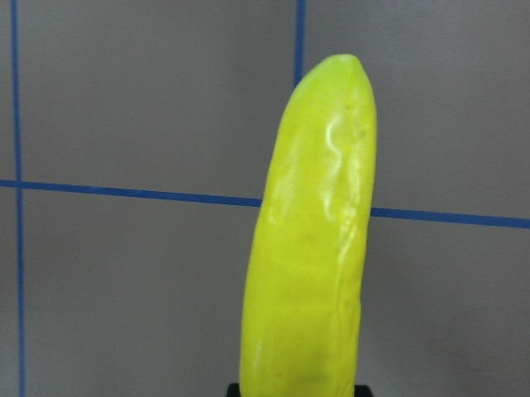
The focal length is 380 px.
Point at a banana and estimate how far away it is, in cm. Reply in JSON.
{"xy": [301, 322], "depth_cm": 12.3}
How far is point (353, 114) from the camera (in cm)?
13.1
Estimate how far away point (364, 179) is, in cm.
13.0
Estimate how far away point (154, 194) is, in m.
0.496
